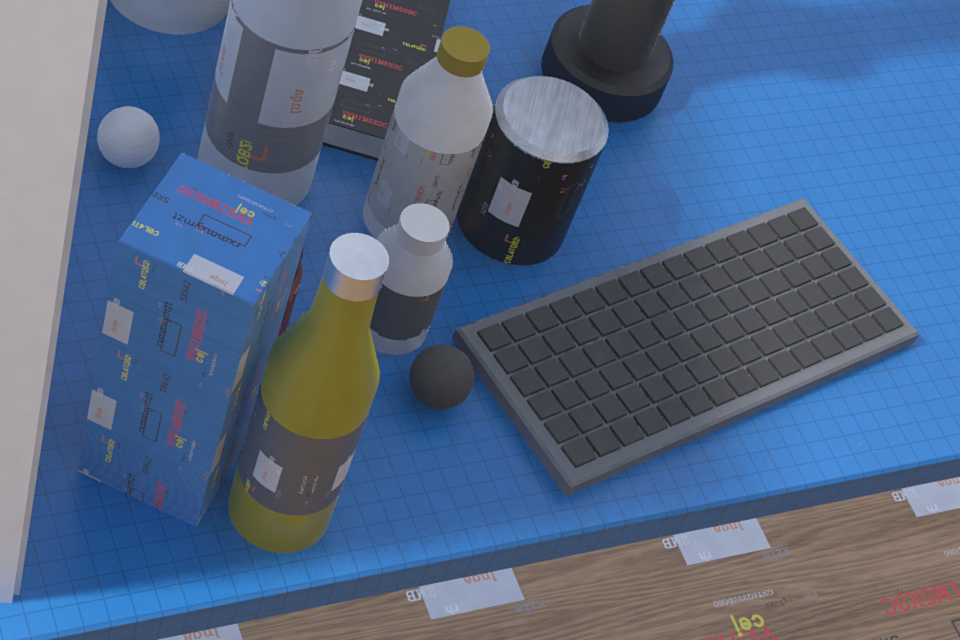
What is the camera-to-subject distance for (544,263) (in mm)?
1352

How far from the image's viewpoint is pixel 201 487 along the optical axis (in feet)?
3.707

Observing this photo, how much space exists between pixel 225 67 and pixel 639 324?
1.023 feet

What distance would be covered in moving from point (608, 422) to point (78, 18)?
0.572m

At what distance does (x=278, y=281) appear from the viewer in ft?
3.426

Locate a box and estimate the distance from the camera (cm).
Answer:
(189, 336), 104.0 cm

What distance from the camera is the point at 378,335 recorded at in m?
1.260

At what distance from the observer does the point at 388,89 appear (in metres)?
1.384

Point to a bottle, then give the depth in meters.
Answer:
(311, 406), 1.057 meters

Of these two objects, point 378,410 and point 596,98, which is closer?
point 378,410

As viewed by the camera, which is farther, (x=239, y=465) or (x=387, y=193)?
(x=387, y=193)

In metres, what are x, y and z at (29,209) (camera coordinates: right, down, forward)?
(-0.188, -0.046, 0.853)

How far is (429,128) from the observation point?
1.241 meters

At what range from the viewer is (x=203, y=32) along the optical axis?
1405mm

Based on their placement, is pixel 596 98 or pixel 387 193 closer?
pixel 387 193

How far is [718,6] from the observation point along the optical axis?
1.560 meters

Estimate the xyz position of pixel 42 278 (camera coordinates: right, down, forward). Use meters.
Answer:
(-0.191, -0.018, 0.889)

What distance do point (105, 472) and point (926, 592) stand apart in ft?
5.041

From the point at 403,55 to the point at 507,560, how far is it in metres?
0.383
